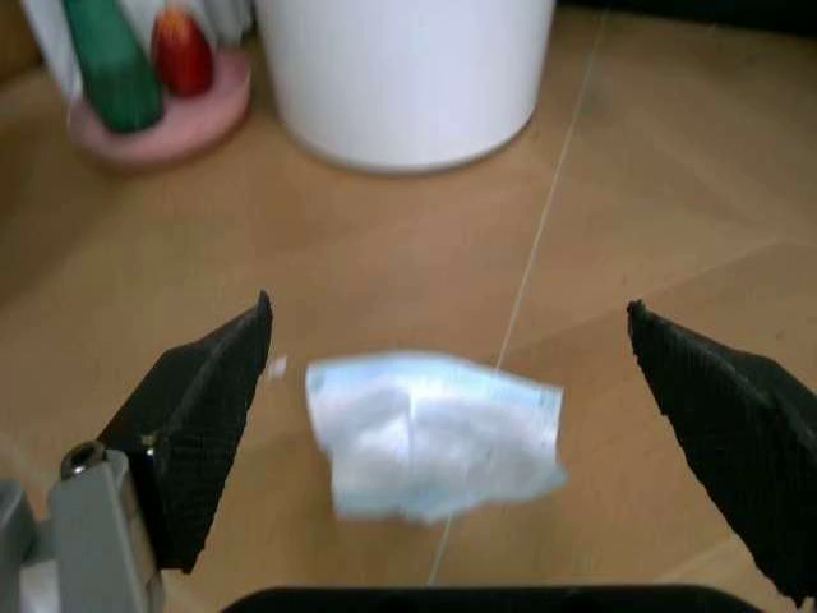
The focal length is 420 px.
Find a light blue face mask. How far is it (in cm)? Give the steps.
Pixel: (427, 434)
Endpoints: (318, 441), (556, 430)
Span in pixels = √((556 − 318)² + (441 − 430)²) = 238 px
Physical span ≈ 15.4 cm
Distance = focal length × physical span / span in pixels = 420 × 15.4 / 238 = 27.2 cm
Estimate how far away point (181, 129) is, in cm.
50.9
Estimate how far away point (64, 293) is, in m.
0.38
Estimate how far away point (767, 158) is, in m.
0.44
